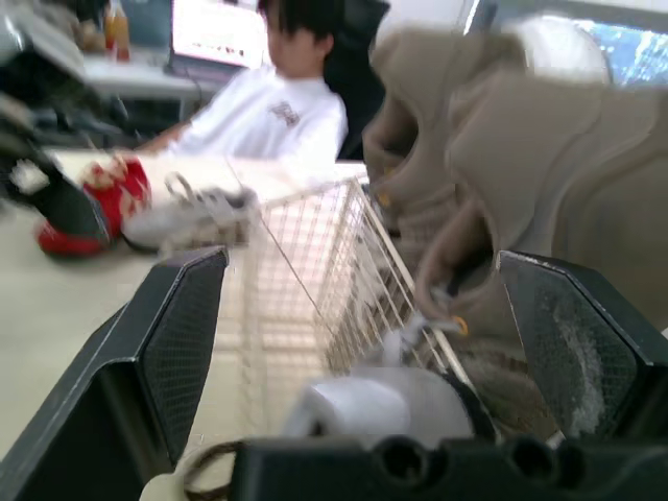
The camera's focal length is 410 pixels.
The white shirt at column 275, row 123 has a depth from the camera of ninety-three centimetres.
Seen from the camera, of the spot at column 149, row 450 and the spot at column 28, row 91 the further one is the spot at column 28, row 91.
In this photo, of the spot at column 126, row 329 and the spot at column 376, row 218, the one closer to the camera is the spot at column 126, row 329.
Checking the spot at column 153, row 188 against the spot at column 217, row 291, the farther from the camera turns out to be the spot at column 153, row 188.
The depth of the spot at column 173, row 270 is eight centimetres.
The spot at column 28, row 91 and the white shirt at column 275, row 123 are seventy-one centimetres apart.
